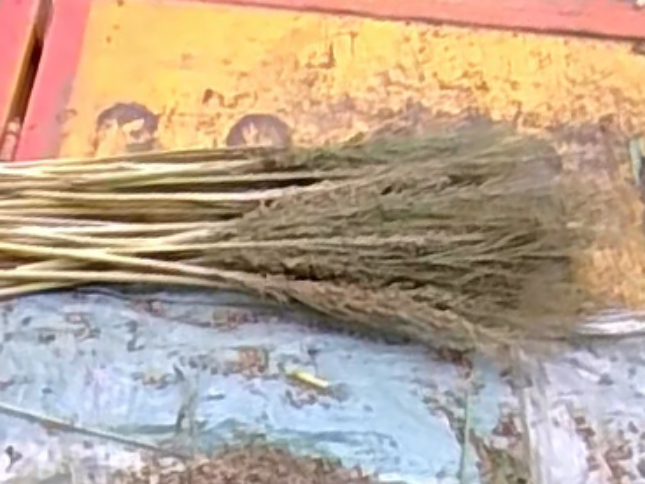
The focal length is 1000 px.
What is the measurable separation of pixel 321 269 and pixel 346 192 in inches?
2.95

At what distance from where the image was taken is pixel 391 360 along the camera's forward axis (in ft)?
2.659

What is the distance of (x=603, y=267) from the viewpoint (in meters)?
0.881

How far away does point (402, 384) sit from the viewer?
2.615 feet

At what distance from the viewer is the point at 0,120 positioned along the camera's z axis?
3.047ft

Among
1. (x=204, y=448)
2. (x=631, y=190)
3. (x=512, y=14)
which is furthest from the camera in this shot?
(x=512, y=14)

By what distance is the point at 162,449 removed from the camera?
2.425ft

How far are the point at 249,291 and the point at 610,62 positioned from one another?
1.535ft

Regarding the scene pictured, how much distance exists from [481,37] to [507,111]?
0.102m

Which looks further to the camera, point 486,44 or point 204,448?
point 486,44

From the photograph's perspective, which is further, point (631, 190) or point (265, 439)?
point (631, 190)

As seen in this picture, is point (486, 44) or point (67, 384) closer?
point (67, 384)

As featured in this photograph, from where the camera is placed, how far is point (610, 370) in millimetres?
833

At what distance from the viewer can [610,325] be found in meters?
0.850

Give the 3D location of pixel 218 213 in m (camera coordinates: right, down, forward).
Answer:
(-0.088, -0.024, 0.833)

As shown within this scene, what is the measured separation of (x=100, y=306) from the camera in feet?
2.616

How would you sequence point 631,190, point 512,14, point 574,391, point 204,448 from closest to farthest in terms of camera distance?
point 204,448 < point 574,391 < point 631,190 < point 512,14

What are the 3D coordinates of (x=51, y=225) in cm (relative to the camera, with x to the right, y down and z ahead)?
(-22.9, -1.4, 83.0)

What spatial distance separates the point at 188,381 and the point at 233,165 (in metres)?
0.195

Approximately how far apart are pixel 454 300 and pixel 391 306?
5.3 cm

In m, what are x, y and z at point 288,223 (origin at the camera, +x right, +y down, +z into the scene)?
(-0.028, -0.015, 0.819)

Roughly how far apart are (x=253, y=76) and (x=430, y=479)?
42.0 cm

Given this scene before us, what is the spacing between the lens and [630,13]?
3.541ft
